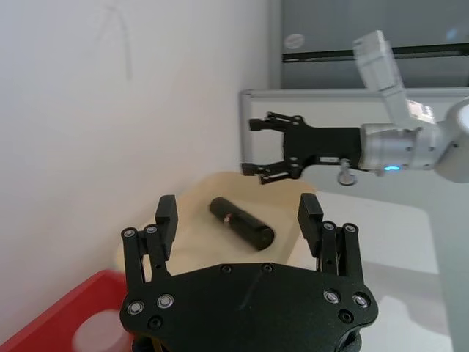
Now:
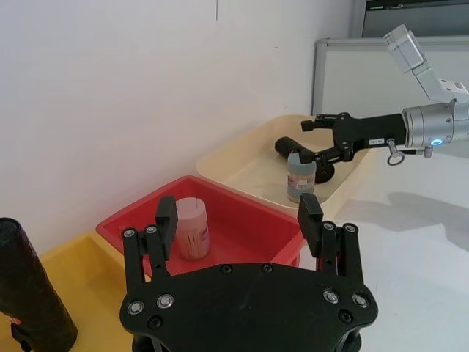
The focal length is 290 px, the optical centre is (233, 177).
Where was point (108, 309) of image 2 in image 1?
out of view
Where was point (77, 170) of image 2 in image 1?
out of view
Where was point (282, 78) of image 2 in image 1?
[210, 132]
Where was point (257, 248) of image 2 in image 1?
out of view
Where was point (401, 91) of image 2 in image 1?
hidden
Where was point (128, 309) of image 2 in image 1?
on the gripper
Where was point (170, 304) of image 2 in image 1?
on the gripper
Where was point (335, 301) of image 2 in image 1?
on the gripper
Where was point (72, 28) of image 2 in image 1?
out of view
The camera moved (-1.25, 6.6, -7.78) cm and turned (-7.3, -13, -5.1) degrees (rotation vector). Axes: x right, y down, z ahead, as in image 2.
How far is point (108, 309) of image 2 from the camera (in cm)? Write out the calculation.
In image 1: out of view, so can't triangulate
Depth ≈ 35.4 cm
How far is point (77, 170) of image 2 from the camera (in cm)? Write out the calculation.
In image 1: out of view, so can't triangulate
Depth ≈ 39.9 cm
